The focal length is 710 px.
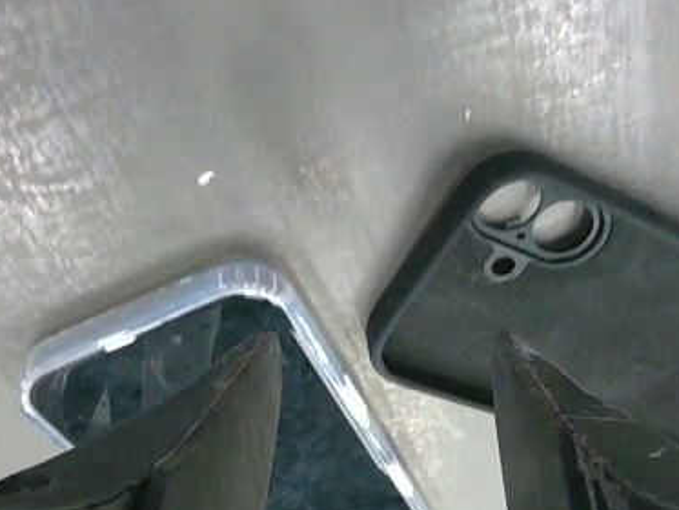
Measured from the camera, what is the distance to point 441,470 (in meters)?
0.242

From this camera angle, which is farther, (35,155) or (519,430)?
(35,155)

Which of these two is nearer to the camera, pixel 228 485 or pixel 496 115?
pixel 228 485

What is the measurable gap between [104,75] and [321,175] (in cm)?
5.2

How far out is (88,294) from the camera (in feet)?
0.590

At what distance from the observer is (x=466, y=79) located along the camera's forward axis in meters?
0.162

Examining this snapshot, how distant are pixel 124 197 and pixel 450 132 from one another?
7.8 centimetres

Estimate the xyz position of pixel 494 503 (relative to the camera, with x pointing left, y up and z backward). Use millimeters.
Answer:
(-57, -92, -258)

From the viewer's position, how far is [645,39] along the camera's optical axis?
0.534 ft

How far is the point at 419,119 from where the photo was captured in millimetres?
166

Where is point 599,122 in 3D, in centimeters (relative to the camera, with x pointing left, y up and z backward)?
(-6.5, 3.3, -17.4)

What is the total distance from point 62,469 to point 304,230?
0.105 meters

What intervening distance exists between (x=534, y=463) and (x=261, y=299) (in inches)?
3.45

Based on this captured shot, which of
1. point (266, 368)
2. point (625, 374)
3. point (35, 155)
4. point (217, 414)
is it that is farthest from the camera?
point (625, 374)

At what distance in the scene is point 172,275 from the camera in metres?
0.180

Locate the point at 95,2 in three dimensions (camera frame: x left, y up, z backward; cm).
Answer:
(4.8, 4.9, -14.2)

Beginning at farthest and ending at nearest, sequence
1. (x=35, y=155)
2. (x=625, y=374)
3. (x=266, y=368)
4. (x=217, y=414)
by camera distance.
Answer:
(x=625, y=374) > (x=35, y=155) > (x=266, y=368) > (x=217, y=414)

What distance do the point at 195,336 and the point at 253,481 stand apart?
63 millimetres

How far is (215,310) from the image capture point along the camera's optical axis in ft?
0.570

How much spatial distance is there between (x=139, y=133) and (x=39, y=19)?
30 mm

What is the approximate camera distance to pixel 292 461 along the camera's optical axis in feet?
0.692

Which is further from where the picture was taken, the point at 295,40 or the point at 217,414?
the point at 295,40

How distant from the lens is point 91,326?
17.7 cm
